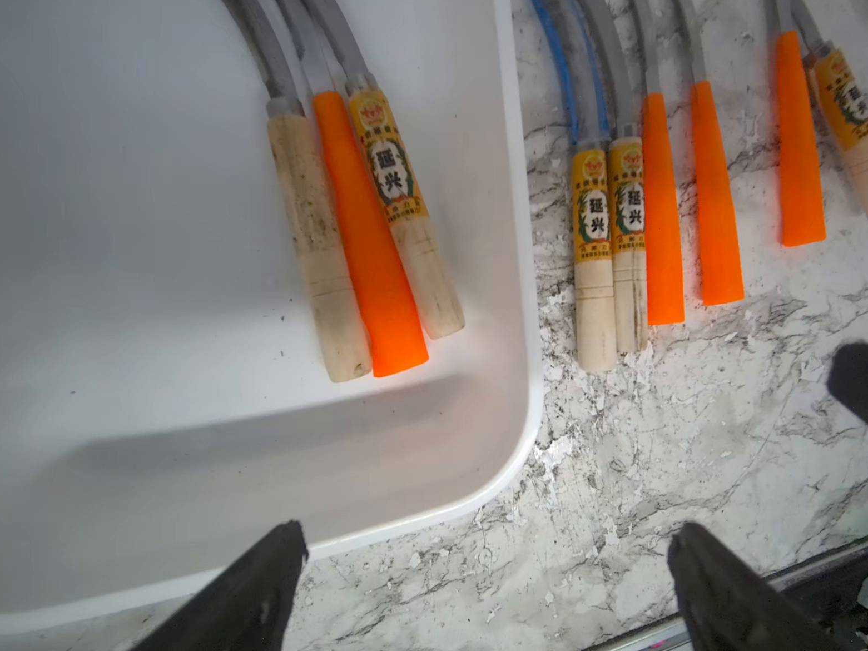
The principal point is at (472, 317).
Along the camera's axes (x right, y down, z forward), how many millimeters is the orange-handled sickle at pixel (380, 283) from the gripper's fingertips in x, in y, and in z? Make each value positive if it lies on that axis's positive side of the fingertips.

(-52, -72, 103)

